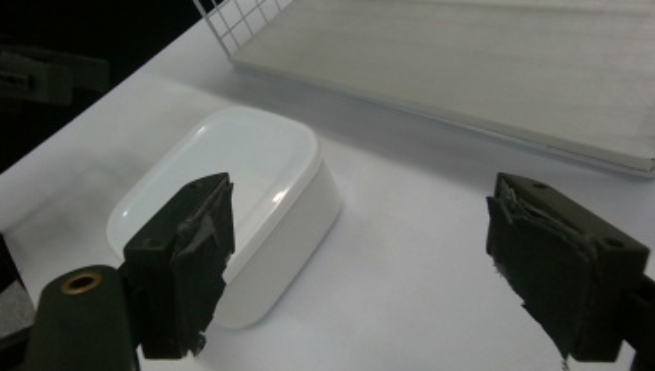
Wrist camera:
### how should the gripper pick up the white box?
line the fingers up with two opposite sides and squeeze gently so the smooth surface doesn't slip.

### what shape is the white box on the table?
a rectangle with rounded corners

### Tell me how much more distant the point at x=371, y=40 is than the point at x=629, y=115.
0.137 m

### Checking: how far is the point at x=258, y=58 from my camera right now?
0.407 m

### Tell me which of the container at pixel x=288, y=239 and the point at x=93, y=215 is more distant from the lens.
the point at x=93, y=215

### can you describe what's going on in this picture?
a dark gripper with two worn, ragged-looking fingers is open over a white surface. a smooth white box sits by the left finger, and behind it there's a pale flat panel with a white wire grid at one end. the top left corner is mostly dark.

